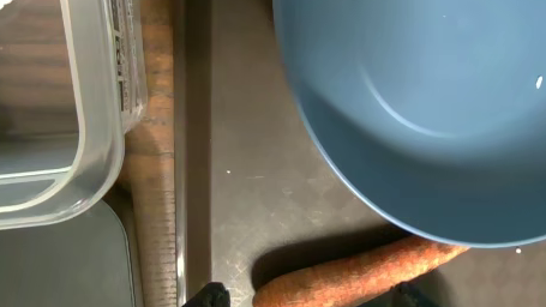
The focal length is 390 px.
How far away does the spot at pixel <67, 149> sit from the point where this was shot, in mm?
Roughly 172 mm.
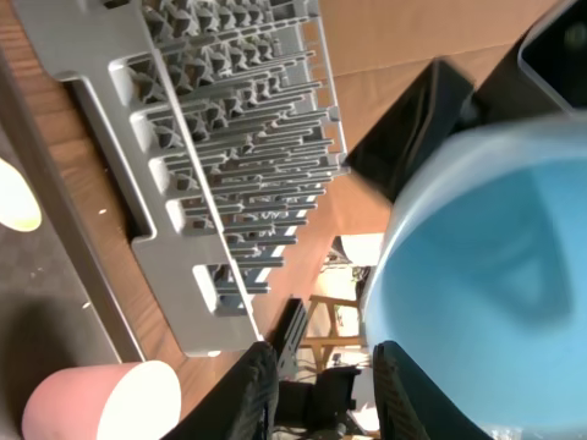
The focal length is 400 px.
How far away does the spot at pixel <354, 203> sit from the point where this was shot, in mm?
Roughly 1013 mm.
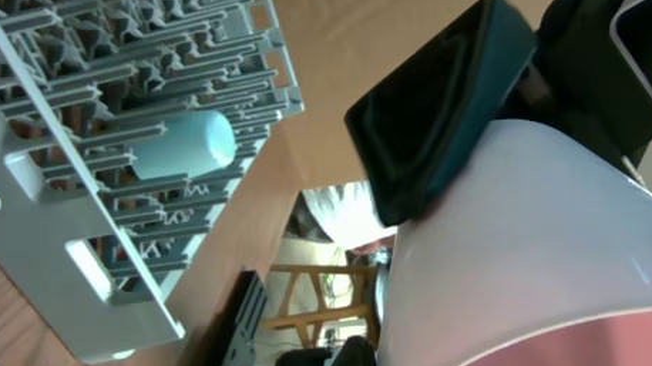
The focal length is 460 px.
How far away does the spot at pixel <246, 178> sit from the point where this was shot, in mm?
Roughly 776 mm.
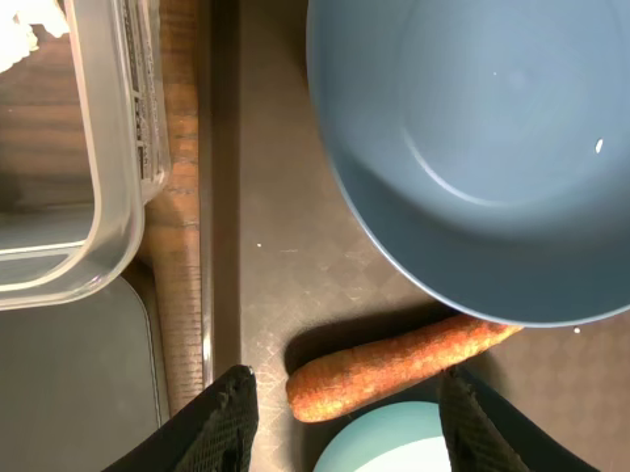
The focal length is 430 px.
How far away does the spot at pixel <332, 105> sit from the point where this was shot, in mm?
Roughly 160 mm.
